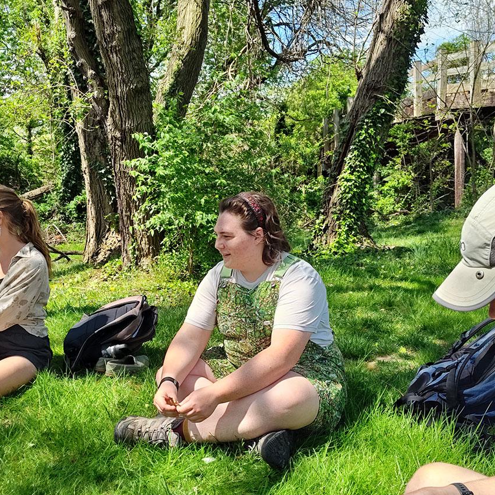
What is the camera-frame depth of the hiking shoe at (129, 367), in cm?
435.2
